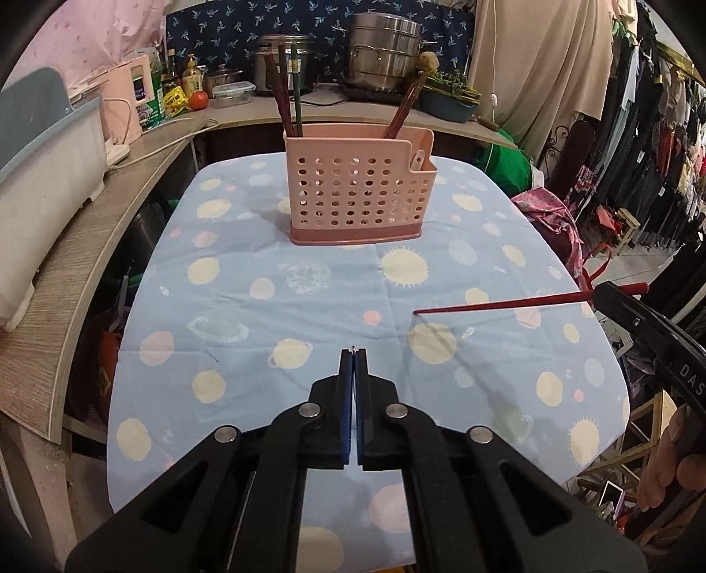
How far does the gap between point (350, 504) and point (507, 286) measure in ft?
1.07

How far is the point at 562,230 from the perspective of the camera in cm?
97.3

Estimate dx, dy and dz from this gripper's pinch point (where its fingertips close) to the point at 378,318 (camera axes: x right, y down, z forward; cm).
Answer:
(2.6, 0.0, 16.0)

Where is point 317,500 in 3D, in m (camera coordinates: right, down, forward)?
(-0.030, 0.176, 0.169)

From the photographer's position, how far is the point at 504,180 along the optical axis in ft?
3.21

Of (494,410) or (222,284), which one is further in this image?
(222,284)

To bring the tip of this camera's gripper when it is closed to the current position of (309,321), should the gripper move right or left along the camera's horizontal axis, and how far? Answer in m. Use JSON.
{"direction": "left", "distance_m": 0.046}

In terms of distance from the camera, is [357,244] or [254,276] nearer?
[254,276]

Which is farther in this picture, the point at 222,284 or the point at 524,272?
the point at 524,272

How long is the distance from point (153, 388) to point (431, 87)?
3.489 feet

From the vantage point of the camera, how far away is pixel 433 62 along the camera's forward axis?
0.79 m

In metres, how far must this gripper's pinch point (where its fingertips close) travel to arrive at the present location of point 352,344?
0.14

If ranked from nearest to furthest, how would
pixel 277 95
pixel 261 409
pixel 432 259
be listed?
pixel 261 409
pixel 277 95
pixel 432 259

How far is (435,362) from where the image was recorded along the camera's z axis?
0.860 ft

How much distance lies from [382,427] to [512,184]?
48.51 inches

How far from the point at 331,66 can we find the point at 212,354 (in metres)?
1.33

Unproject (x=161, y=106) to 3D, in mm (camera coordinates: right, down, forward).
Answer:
(-621, -581, 562)

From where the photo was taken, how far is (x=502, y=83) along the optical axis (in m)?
0.91

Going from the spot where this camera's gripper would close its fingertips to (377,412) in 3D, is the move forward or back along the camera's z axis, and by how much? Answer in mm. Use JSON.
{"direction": "back", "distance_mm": 51}

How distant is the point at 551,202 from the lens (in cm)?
98.2

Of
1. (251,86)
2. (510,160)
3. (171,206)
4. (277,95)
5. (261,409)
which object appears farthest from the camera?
(510,160)

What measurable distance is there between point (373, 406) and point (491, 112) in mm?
1251

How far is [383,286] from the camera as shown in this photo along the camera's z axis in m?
0.32

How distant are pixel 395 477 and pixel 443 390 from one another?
9.7cm

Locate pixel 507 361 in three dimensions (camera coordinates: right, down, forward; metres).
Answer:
(0.175, 0.086, 0.265)

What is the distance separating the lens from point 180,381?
0.715 ft

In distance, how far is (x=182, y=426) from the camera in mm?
190
